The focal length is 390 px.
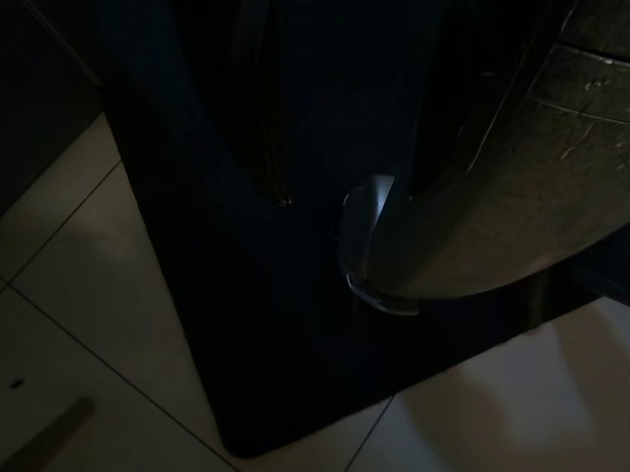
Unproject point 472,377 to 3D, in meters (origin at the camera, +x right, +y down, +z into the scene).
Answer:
(0.239, 0.202, 0.591)

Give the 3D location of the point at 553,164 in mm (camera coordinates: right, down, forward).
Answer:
(66, -22, 108)

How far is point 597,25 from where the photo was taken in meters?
0.082

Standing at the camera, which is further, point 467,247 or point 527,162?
point 467,247

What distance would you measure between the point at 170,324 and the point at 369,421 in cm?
33.8

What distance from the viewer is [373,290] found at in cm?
30.5

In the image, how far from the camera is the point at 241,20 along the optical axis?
6.4 centimetres

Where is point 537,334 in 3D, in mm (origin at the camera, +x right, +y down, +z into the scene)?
(347, 140, 603)

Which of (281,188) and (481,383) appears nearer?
(281,188)

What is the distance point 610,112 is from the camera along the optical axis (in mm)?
93

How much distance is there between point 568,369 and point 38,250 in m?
0.866

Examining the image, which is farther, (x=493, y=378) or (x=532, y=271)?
(x=493, y=378)

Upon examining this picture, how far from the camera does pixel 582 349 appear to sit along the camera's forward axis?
60.3 cm

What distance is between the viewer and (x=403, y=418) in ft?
1.886

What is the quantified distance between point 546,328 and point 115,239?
70.6 centimetres

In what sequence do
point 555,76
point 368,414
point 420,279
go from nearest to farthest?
point 555,76 → point 420,279 → point 368,414

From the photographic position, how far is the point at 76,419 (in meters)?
0.550

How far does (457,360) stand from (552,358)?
0.468 ft

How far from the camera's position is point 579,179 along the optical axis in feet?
0.363

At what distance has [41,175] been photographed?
0.662 metres

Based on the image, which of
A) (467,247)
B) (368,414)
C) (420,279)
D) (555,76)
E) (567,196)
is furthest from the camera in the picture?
(368,414)

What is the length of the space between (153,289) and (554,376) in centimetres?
63.5

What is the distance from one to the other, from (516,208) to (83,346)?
0.673m
